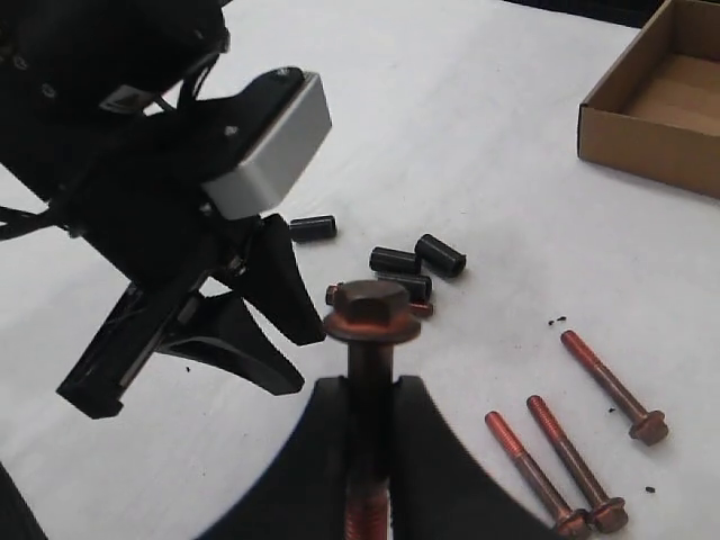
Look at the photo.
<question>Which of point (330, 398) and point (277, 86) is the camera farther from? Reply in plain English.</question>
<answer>For point (330, 398) versus point (277, 86), the deeper object is point (277, 86).</answer>
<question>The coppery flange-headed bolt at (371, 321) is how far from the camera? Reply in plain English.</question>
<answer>The picture puts the coppery flange-headed bolt at (371, 321) at a depth of 4.0 in.</answer>
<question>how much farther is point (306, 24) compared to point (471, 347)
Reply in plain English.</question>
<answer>Along the optical axis, point (306, 24) is offset behind point (471, 347) by 12.0 in.</answer>
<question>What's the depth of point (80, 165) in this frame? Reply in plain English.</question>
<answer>The z-distance from the camera to point (80, 165) is 7.9 in.</answer>
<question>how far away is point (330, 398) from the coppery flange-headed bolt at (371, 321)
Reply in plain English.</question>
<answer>The distance of the coppery flange-headed bolt at (371, 321) from point (330, 398) is about 0.6 in.</answer>
